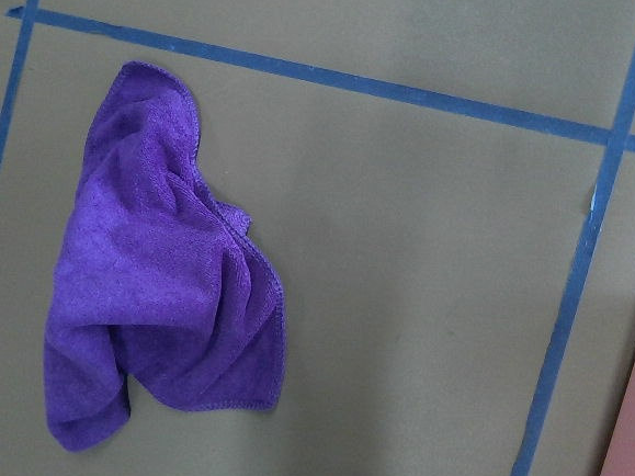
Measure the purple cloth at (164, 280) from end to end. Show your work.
Physical span ≈ 22.2 cm
Edges: (164, 71), (164, 404)
Apparent span = 404 - 71 = 333 px
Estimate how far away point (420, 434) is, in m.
0.319
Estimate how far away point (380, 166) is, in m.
0.320
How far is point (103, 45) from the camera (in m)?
0.350
